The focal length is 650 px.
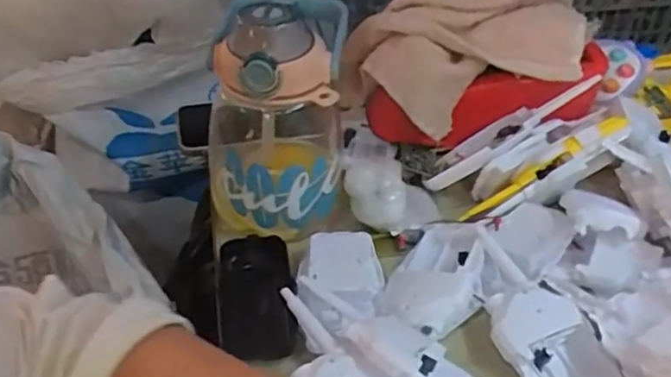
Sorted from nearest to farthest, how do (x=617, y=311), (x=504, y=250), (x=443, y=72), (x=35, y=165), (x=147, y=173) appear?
1. (x=617, y=311)
2. (x=504, y=250)
3. (x=443, y=72)
4. (x=35, y=165)
5. (x=147, y=173)

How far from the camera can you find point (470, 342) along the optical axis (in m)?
0.474

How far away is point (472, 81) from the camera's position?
57.3 cm

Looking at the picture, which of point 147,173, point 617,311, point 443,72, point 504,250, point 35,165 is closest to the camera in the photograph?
point 617,311

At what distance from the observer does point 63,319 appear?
0.982ft

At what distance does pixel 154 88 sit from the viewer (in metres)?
0.730

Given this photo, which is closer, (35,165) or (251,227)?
(251,227)

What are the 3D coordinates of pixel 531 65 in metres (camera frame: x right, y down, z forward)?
(0.167, -0.105, 0.566)

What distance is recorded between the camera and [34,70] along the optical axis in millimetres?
716

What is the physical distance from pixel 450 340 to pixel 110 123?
48.1 cm

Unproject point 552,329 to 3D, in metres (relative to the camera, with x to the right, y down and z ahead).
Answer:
(0.141, 0.092, 0.432)

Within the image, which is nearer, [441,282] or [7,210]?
[441,282]

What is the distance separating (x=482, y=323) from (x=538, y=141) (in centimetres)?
17.4

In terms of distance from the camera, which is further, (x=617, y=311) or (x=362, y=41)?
(x=362, y=41)

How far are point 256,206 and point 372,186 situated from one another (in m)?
0.093

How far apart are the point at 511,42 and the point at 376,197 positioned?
0.605ft

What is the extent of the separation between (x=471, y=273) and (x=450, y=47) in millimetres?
209

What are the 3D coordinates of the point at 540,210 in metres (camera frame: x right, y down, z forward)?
(0.162, 0.017, 0.526)

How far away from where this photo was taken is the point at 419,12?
562mm

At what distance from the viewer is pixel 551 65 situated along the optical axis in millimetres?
564

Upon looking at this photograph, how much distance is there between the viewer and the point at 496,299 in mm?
454

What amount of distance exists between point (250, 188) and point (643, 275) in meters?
0.287

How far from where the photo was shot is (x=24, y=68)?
72.1 cm
